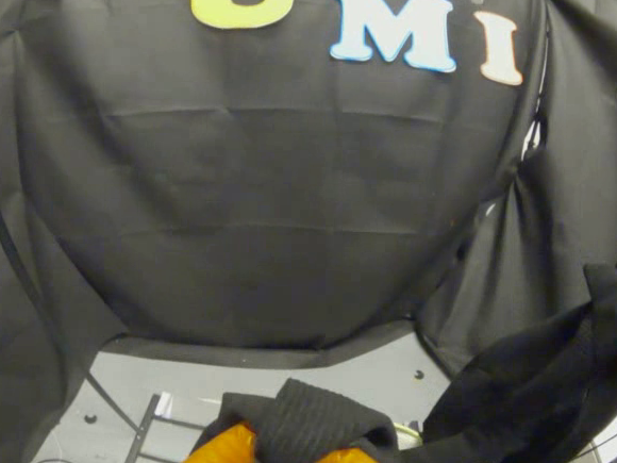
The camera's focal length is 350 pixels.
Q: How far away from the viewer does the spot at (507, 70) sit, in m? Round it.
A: About 0.90 m
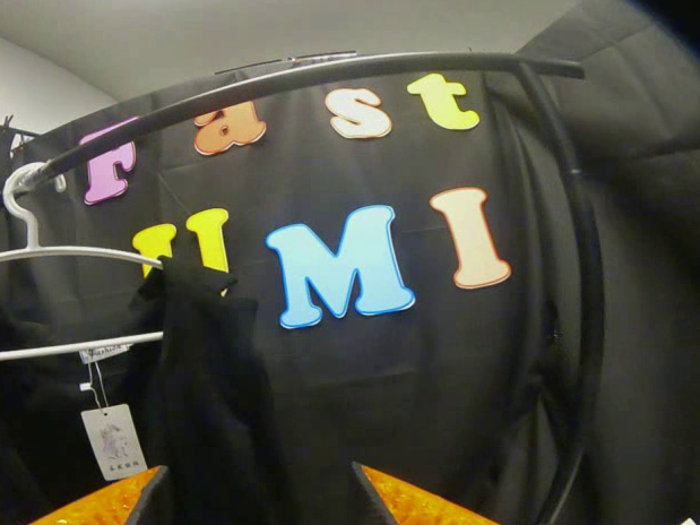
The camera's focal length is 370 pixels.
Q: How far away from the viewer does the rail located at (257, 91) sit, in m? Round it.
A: About 0.21 m
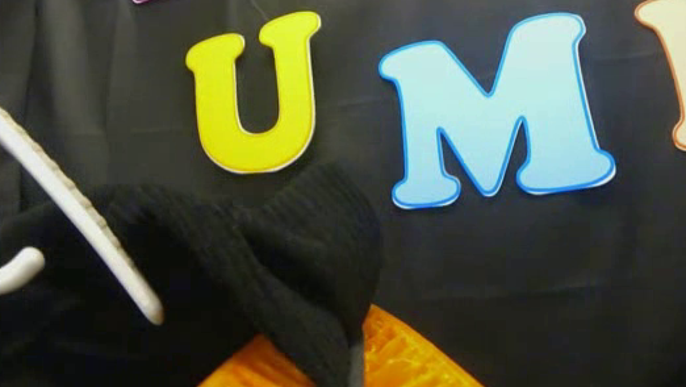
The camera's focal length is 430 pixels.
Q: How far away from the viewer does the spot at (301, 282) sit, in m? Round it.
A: About 0.12 m
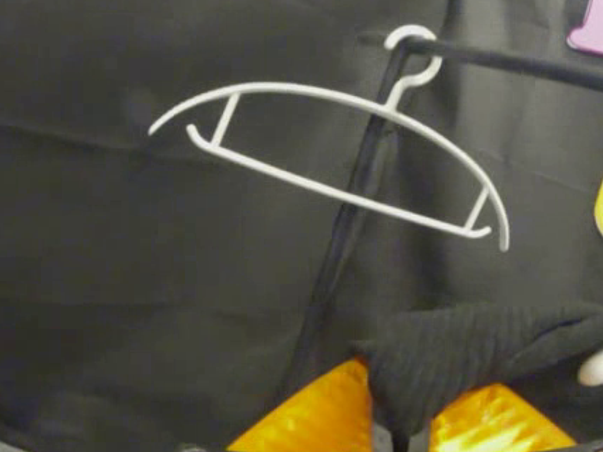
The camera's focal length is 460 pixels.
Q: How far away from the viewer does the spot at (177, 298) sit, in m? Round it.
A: About 0.94 m
